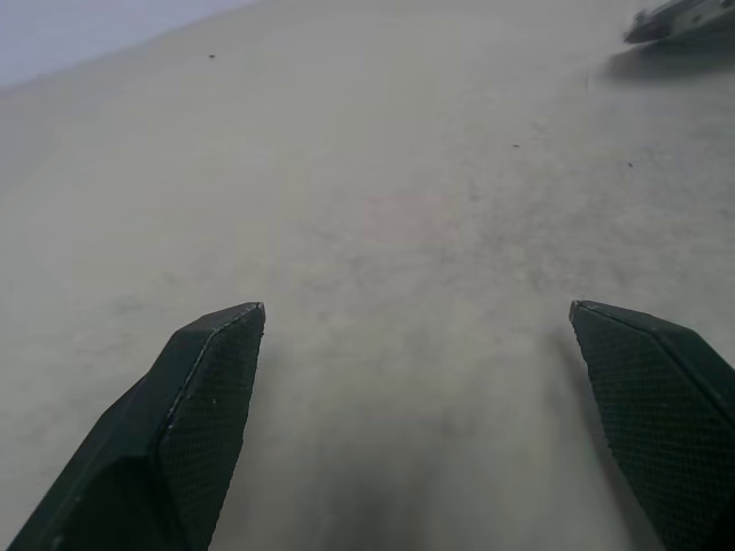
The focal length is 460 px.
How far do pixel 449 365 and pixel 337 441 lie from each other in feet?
0.104

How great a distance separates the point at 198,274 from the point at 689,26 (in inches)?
8.50

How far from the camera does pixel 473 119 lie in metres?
0.197

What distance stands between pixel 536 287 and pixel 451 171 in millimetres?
67

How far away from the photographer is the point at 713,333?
10.0 centimetres

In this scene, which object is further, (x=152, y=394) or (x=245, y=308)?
(x=245, y=308)

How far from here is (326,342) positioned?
12.0 cm

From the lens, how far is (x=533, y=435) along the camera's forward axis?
0.304 ft

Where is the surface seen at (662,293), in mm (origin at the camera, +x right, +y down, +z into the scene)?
(72, 4, 112)

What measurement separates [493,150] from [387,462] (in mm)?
128

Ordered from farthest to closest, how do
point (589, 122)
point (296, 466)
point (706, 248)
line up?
point (589, 122)
point (706, 248)
point (296, 466)

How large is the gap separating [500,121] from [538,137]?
0.022 m

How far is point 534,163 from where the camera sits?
0.538ft

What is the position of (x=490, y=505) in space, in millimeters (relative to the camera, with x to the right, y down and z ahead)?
(23, 43, 85)

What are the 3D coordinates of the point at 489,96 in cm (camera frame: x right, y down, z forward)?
(5.6, -8.3, 20.9)

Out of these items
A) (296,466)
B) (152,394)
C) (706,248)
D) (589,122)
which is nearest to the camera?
(152,394)

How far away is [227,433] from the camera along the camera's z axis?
0.079 m

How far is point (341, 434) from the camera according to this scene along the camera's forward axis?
0.100m

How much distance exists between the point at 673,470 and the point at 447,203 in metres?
0.106

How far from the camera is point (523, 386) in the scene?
101 mm

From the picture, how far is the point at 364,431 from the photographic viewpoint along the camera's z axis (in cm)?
10.0

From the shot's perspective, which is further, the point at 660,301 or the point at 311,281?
the point at 311,281

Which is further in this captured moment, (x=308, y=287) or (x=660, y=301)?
(x=308, y=287)
